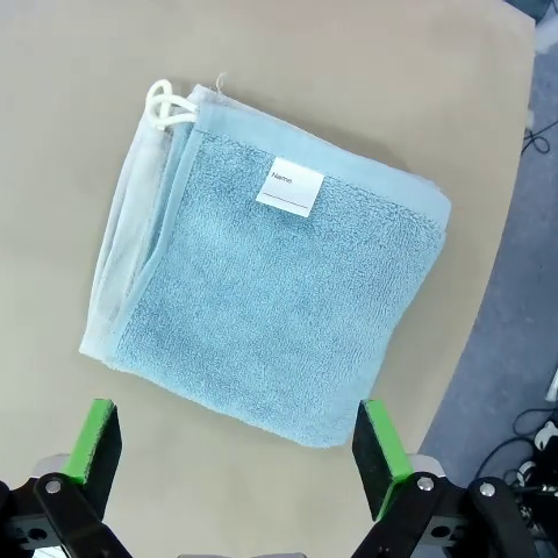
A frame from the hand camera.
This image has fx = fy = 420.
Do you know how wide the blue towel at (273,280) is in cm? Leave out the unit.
20.6
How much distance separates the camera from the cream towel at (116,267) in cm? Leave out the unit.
26.3
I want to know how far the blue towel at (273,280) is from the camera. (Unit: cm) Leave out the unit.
25.5
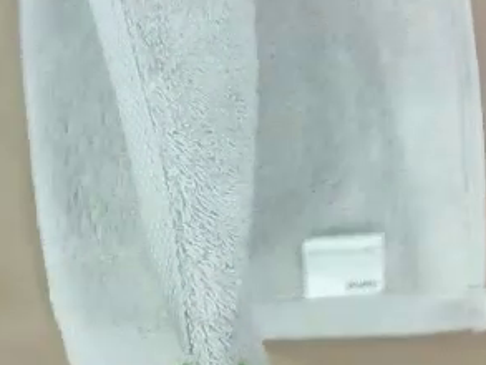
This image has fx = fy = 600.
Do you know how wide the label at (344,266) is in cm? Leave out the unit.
3.2
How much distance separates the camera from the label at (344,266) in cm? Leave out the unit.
23.2
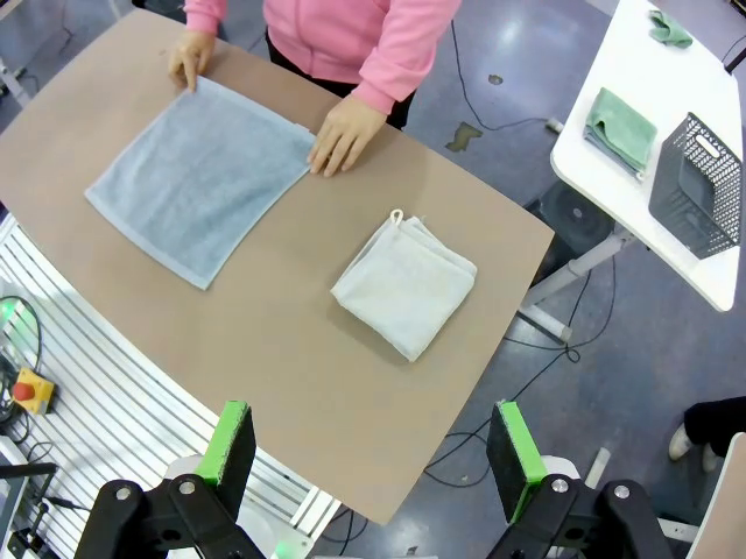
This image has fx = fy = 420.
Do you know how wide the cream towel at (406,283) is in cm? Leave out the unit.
17.3
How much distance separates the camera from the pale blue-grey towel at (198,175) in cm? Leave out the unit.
70.4
